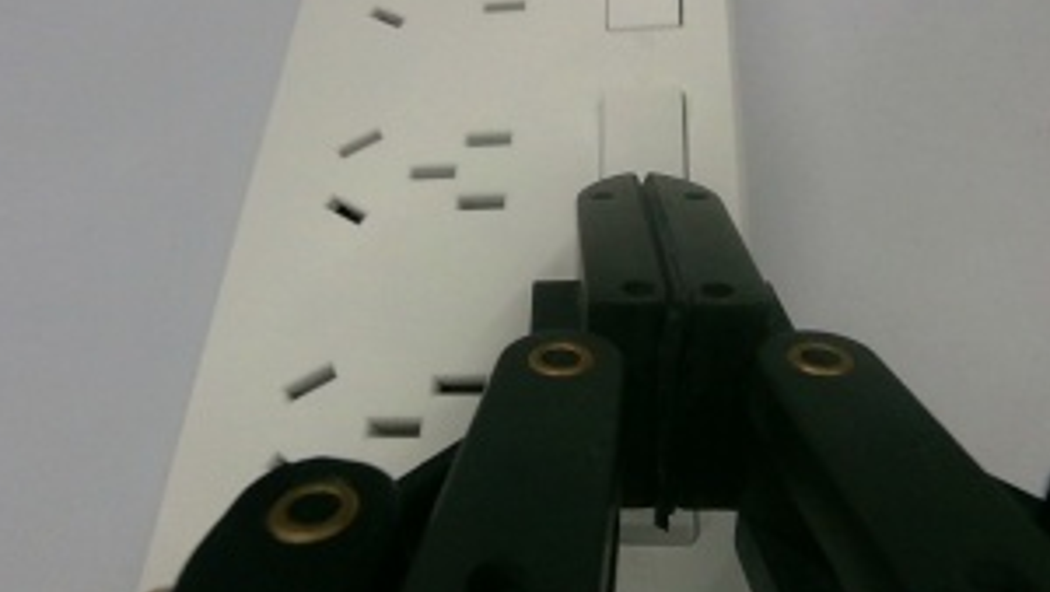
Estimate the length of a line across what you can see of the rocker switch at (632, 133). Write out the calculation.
Actual span: about 1.4 cm
Edges: (600, 133), (684, 133)
Span in pixels = 684 - 600 = 84 px
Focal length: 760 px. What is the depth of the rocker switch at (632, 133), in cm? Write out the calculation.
Distance from the camera = focal length * actual span / span in pixels = 760 * 1.4 / 84 = 12.7 cm
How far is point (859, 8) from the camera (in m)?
0.168
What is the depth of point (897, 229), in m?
0.141
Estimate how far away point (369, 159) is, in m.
0.136
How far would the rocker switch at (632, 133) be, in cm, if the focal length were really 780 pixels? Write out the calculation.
Distance from the camera = focal length * actual span / span in pixels = 780 * 1.4 / 84 = 13.0 cm
